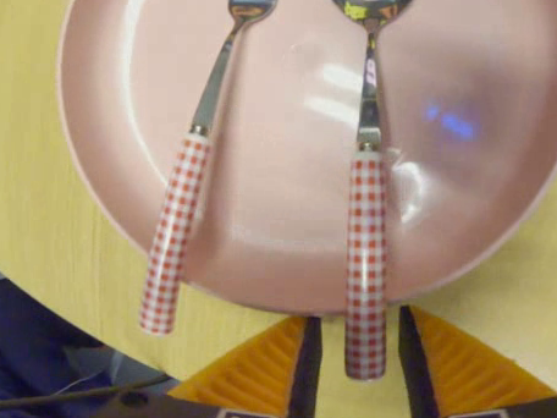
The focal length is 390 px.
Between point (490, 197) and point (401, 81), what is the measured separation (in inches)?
2.19

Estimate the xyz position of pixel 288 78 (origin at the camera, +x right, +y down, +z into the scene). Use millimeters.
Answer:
(3, -53, 135)

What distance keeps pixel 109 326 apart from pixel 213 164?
0.138 meters

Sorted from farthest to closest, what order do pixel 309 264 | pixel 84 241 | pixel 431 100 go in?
pixel 84 241, pixel 309 264, pixel 431 100

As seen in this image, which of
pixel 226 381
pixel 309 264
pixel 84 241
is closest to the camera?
pixel 226 381

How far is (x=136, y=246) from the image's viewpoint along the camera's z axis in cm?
14.8

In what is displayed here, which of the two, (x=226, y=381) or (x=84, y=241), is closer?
(x=226, y=381)

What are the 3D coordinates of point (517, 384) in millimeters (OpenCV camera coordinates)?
(58, 58, 81)

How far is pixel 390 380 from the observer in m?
0.166

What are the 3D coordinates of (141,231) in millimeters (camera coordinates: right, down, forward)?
(-55, 12, 151)

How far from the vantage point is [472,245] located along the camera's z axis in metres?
0.118

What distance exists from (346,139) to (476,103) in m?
0.049

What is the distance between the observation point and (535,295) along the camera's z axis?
13.6cm

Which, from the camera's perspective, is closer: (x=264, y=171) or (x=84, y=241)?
(x=264, y=171)

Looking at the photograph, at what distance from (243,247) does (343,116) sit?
68 mm

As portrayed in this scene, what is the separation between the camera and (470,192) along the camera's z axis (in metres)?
0.122

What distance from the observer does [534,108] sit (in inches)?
4.17

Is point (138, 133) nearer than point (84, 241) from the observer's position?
Yes

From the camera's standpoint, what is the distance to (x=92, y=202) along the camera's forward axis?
0.182 m

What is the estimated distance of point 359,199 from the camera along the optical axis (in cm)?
12.4

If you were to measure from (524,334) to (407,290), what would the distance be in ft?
0.243

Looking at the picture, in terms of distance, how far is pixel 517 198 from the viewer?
0.360ft

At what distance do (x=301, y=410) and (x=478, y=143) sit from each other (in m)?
0.111
